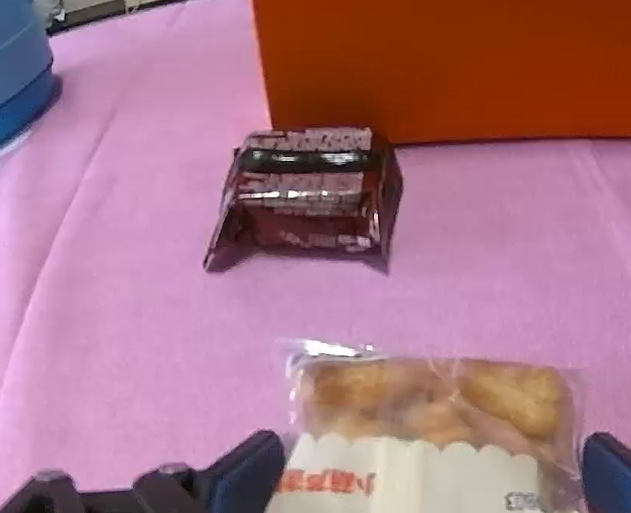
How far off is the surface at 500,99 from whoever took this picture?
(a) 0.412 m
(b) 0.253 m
b
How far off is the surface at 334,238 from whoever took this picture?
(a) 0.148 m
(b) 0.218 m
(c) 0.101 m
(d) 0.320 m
b
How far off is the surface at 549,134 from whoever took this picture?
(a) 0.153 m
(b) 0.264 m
b
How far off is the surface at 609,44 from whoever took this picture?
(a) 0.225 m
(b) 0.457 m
a
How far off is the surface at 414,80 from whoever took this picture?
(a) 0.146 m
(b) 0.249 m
b
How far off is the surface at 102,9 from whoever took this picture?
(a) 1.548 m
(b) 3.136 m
a
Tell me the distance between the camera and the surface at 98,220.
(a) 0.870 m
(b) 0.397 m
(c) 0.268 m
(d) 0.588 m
c
